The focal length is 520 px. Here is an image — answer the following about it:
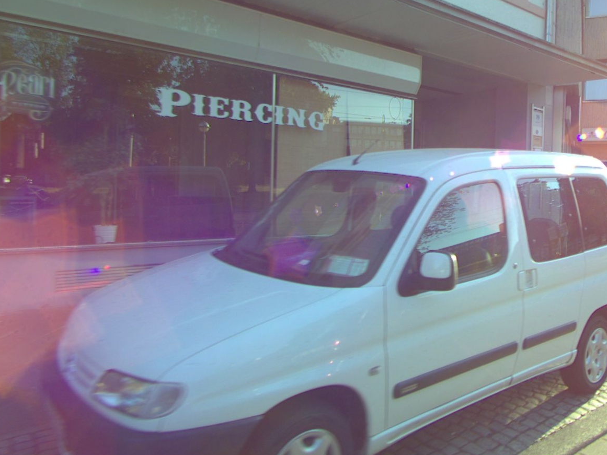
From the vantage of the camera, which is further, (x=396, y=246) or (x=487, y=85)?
(x=487, y=85)

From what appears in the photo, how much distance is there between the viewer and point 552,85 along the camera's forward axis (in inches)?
430

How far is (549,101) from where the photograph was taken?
35.5 ft

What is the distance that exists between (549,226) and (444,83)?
892 centimetres

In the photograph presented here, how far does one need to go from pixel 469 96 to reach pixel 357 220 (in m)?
10.4

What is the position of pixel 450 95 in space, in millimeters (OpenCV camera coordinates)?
(3672, -3173, 12499)

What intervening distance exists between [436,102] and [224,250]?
35.3ft

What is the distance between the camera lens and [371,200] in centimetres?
280

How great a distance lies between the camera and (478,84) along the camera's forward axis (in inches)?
445

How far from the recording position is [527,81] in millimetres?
10437

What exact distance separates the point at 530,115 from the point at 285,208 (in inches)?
347

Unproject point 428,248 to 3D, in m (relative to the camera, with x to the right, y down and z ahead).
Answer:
(1.14, 0.19, 4.61)

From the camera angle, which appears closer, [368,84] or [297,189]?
[297,189]

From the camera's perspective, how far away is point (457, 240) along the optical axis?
134 inches

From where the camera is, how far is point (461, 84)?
11.5 metres

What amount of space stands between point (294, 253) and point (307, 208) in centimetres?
84

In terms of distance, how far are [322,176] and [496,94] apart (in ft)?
31.2

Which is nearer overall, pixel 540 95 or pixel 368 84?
pixel 368 84

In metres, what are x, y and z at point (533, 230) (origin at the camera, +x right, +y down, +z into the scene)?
(1.46, 0.02, 3.17)

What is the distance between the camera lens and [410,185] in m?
2.74

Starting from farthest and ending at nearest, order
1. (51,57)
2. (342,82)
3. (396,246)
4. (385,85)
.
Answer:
(51,57) → (385,85) → (342,82) → (396,246)

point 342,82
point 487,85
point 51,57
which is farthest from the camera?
point 487,85

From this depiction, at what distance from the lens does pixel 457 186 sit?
9.38ft
